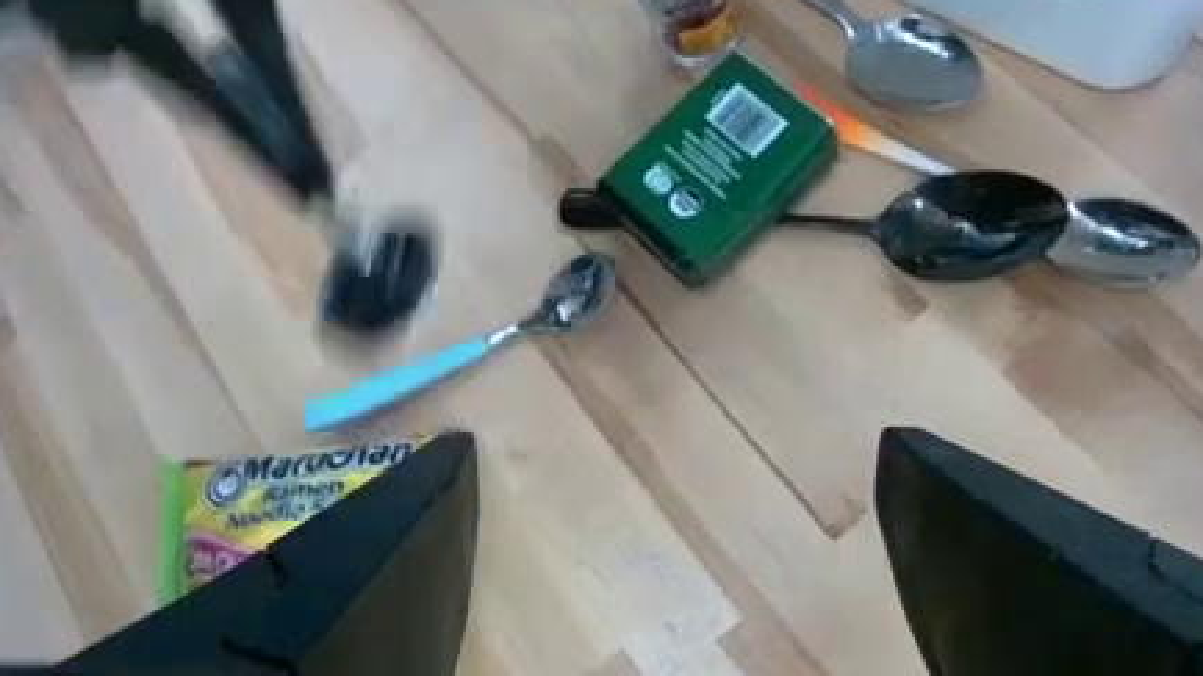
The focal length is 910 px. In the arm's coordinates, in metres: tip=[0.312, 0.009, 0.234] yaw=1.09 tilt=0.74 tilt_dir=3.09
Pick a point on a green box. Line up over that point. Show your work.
Green box: pixel (735, 153)
Spot straight below the gripper: (879, 566)
Gap right in the picture ≈ -0.038 m
Gap up in the picture ≈ 0.155 m
Picture right, in the arm's axes = (cos(yaw), sin(yaw)) = (cos(1.09), sin(1.09)) = (0.462, 0.887)
Picture up, in the arm's axes = (-sin(yaw), cos(yaw)) = (-0.887, 0.462)
Move = gap right * picture right + gap up * picture up = -0.038 * (0.462, 0.887) + 0.155 * (-0.887, 0.462) = (-0.155, 0.038) m
New position = tip + move = (0.312, 0.009) + (-0.155, 0.038) = (0.157, 0.047) m
Distance to move = sqrt((-0.155)^2 + 0.038^2) = 0.160 m
Lined up before moving (within 0.02 m)? 0.160 >= 0.02, so no
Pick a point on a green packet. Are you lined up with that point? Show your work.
Green packet: pixel (236, 500)
Spot straight below the gripper: (879, 566)
Gap right in the picture ≈ -0.250 m
Gap up in the picture ≈ 0.027 m
Picture right, in the arm's axes = (cos(yaw), sin(yaw)) = (cos(1.09), sin(1.09)) = (0.462, 0.887)
Picture up, in the arm's axes = (-sin(yaw), cos(yaw)) = (-0.887, 0.462)
Move = gap right * picture right + gap up * picture up = -0.250 * (0.462, 0.887) + 0.027 * (-0.887, 0.462) = (-0.139, -0.209) m
New position = tip + move = (0.312, 0.009) + (-0.139, -0.209) = (0.173, -0.200) m
Distance to move = sqrt((-0.139)^2 + (-0.209)^2) = 0.251 m
Lined up (within 0.02 m)? 0.251 >= 0.02, so no
